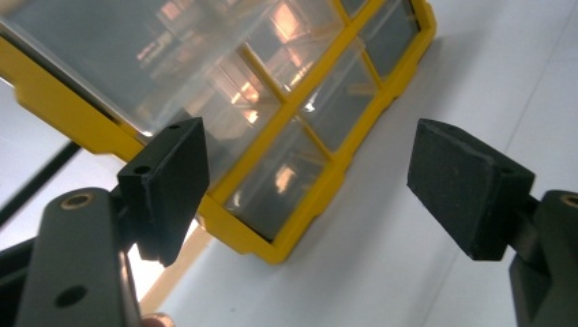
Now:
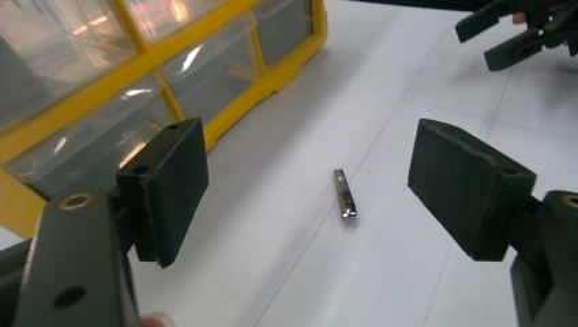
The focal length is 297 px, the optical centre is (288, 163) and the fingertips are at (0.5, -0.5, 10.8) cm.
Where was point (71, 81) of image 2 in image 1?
[239, 137]
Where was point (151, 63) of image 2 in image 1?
[292, 109]
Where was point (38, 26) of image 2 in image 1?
[210, 103]
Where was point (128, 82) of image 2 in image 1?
[280, 129]
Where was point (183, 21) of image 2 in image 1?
[303, 65]
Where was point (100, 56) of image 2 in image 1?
[254, 114]
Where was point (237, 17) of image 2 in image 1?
[347, 47]
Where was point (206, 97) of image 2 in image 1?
[334, 121]
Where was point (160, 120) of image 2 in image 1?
[304, 151]
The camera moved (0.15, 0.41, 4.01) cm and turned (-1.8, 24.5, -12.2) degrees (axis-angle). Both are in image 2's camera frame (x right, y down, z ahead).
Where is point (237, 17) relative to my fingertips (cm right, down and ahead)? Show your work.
Same point in image 1: (347, 47)
Lens distortion: small
Corrected for the turn = (347, 47) rotated by (1.8, -24.5, 12.2) degrees = (244, 39)
Parallax in y = 39 - 17 = 22 px
Pixels from centre = 39 - 163 = -124 px
Depth = (focal length * move down - pixels from centre * move ahead) / parallax = (297 * 0.41 - (-124) * 4.01) / 22 = (121.77 - (-497.24)) / 22 = 619.01 / 22 = 28.1 cm
Right of the camera: about -4.9 cm
Down from the camera: about -14.0 cm
Offset = (right, down, depth) - fingertips = (-4.9, -14.0, 28.1) - (0.5, -0.5, 10.8) = (-5.4, -13.5, 17.3) cm
Between the fingers? no
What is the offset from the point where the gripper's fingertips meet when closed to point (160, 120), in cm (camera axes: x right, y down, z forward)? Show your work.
Same point in image 1: (304, 151)
Lens distortion: small, but there's too little parallax to triangulate reliably
Depth: about 26.4 cm
Right of the camera = (x - centre x) * depth / focal length = (160 - 288) * 26.4 / 297 = -11.4 cm
Down from the camera = (y - centre y) * depth / focal length = (120 - 163) * 26.4 / 297 = -3.8 cm
Offset = (right, down, depth) - fingertips = (-11.4, -3.8, 26.4) - (0.5, -0.5, 10.8) = (-11.9, -3.3, 15.6) cm
Between the fingers? no
